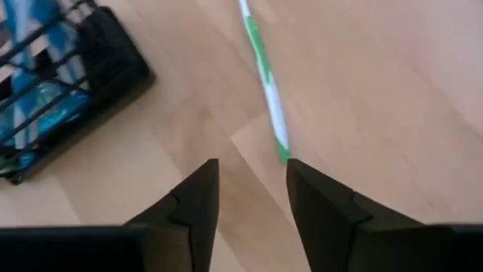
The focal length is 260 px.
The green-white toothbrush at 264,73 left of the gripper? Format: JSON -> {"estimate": false}
